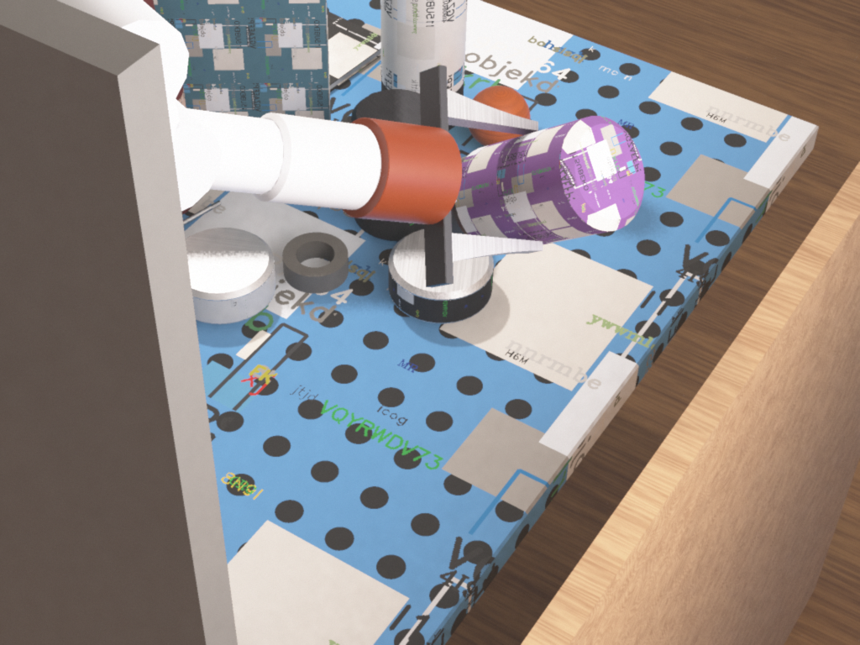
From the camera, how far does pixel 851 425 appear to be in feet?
4.791

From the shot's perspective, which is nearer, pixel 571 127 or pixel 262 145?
pixel 262 145

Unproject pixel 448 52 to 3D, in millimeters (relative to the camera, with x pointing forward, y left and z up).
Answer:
(1334, -16, 236)

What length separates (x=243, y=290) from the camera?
119.7 cm

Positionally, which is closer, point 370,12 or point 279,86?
point 279,86

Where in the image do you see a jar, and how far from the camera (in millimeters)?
[552,184], 899 millimeters

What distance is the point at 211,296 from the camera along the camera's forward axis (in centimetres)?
119.3

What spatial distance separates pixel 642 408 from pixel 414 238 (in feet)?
2.849

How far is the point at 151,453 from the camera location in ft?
1.966

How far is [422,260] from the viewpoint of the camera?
4.013 feet

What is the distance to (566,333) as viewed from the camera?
1.218 m

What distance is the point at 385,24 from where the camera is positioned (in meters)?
1.329

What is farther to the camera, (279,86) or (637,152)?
(279,86)

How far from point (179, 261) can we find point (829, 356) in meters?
0.726

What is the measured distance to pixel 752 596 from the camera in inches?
52.72

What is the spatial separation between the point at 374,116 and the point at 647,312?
0.272 m

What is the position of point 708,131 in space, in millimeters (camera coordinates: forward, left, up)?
(1404, -257, 176)

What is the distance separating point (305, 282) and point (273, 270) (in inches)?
1.18
